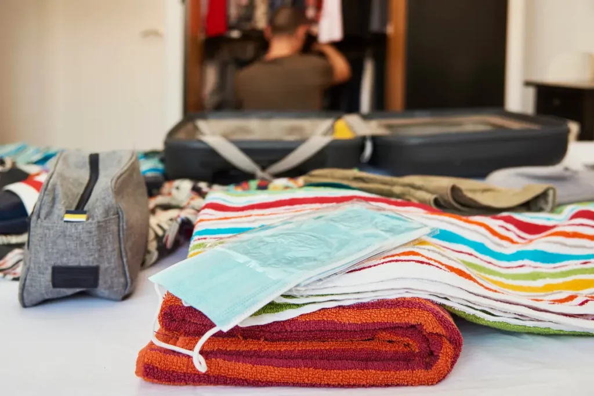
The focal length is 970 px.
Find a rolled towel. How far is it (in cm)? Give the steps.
Pixel: (310, 348)
Edge pixels: (138, 355), (462, 343)
Span in pixels = sqrt((462 - 138)**2 + (355 - 343)**2) = 324 px
Physical span ~ 21.0 cm
Depth = focal length * physical span / span in pixels = 970 * 21.0 / 324 = 62.9 cm
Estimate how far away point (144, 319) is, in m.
0.723
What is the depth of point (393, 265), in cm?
66.2
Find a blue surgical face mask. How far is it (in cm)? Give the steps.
Pixel: (282, 261)
Edge pixels: (178, 297), (430, 228)
Span in pixels = sqrt((430 - 178)**2 + (297 - 228)**2) = 261 px
Physical span ~ 18.0 cm
Depth = focal length * physical span / span in pixels = 970 * 18.0 / 261 = 66.9 cm
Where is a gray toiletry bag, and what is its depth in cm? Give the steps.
Pixel: (87, 229)
Edge pixels: (55, 298), (121, 152)
Span in pixels = sqrt((121 - 55)**2 + (298 - 152)**2) = 160 px
Physical span ~ 12.4 cm
Depth = focal length * physical span / span in pixels = 970 * 12.4 / 160 = 75.2 cm
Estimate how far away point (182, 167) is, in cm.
107.4
